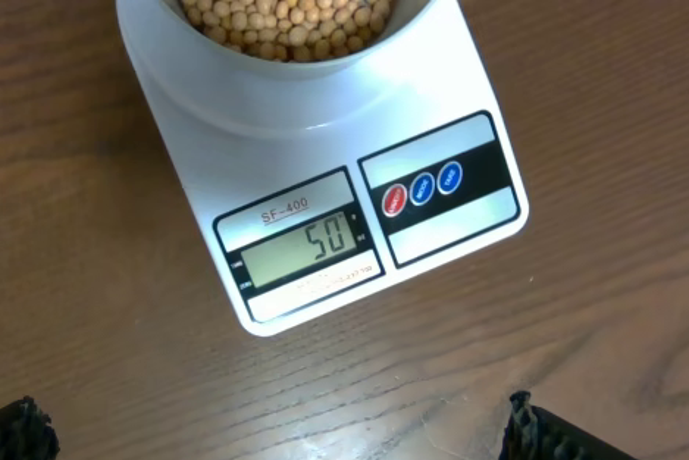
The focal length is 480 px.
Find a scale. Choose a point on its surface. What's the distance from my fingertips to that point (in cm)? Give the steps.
Where the fingertips would meet: at (274, 434), depth: about 9.5 cm
Scale: at (345, 168), depth: about 22.2 cm
Ahead = object depth - fingertip depth = 22.2 - 9.5 = 12.7 cm
Right of the fingertips: about 3.2 cm
Down from the fingertips: about -7.9 cm
Distance = sqrt(ahead^2 + right^2 + down^2) = sqrt(12.7^2 + 3.2^2 + (-7.9)^2) = 15.3 cm
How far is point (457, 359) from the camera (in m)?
0.24
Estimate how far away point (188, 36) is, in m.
0.19
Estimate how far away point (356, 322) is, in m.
0.24
